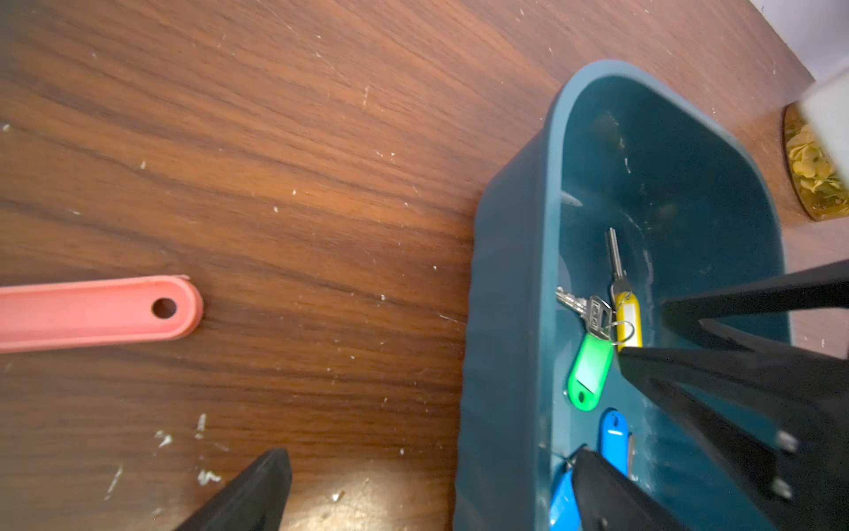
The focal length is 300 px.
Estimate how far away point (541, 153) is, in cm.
9.6
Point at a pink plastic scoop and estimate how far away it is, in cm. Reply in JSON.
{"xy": [146, 308], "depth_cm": 9.5}
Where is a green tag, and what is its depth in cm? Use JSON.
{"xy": [585, 382], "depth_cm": 16.9}
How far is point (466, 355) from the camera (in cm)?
13.8
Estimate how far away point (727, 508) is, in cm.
15.4
